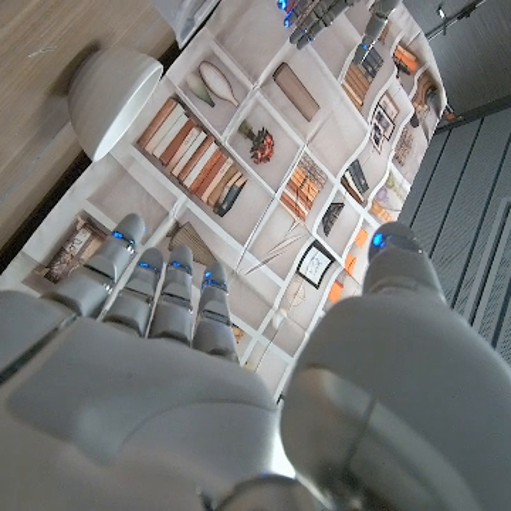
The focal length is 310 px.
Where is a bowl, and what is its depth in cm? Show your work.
Position in the image: (112, 97)
Edges: (77, 138), (135, 51)
Apparent size = sqrt((135 - 77)**2 + (138 - 51)**2) = 105 px
Actual size ~ 11.2 cm
Depth = focal length * actual size / apparent size = 310 * 11.2 / 105 = 33.1 cm
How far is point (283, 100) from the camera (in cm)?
88.5
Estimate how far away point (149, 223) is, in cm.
70.5
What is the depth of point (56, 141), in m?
0.451
